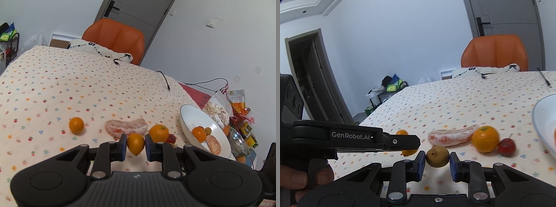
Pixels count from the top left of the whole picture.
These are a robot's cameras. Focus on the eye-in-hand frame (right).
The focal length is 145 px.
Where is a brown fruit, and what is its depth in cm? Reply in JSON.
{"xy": [437, 157], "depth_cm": 12.8}
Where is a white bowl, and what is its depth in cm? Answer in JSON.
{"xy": [550, 110], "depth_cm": 19.7}
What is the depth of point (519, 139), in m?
0.199
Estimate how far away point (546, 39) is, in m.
1.107
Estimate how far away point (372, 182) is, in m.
0.067
